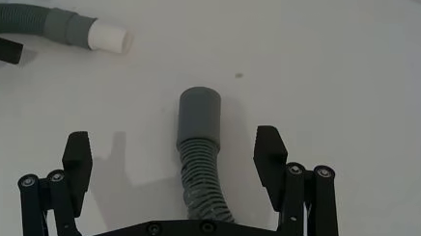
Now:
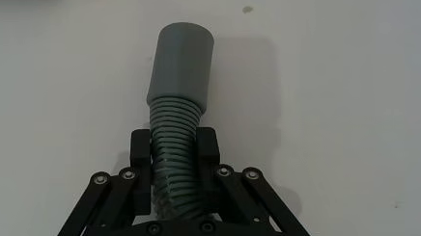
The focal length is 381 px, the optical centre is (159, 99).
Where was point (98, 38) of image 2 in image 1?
[124, 88]
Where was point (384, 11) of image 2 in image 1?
[340, 80]
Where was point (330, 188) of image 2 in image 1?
hidden
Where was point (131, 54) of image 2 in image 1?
[150, 102]
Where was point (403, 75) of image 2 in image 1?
[352, 129]
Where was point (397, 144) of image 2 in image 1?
[346, 178]
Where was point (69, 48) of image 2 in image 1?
[100, 95]
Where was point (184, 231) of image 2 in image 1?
on the gripper
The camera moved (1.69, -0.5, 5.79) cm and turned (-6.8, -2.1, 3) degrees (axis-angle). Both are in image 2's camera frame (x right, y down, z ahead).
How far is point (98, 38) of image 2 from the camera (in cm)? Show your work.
In image 1: (124, 88)
Lens distortion: small
Without the rotation = (124, 88) rotated by (6.8, 2.1, -3) degrees = (136, 44)
Parallax in x = 136 − 98 = 38 px
Pixels from centre = 136 − 159 = -23 px
Depth = (focal length × move right − pixels from centre × move ahead) / parallax = (381 × 1.69 − (-23) × 5.79) / 38 = (643.89 − (-133.17)) / 38 = 777.06 / 38 = 20.4 cm
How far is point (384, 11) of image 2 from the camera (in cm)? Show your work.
In image 1: (340, 80)
Lens distortion: small
Without the rotation = (340, 80) rotated by (6.8, 2.1, -3) degrees = (358, 23)
Parallax in x = 358 − 384 = -26 px
Pixels from centre = 358 − 159 = 199 px
Depth = (focal length × move right − pixels from centre × move ahead) / parallax = (381 × 1.69 − 199 × 5.79) / (-26) = (643.89 − 1152.21) / (-26) = -508.32 / (-26) = 19.6 cm
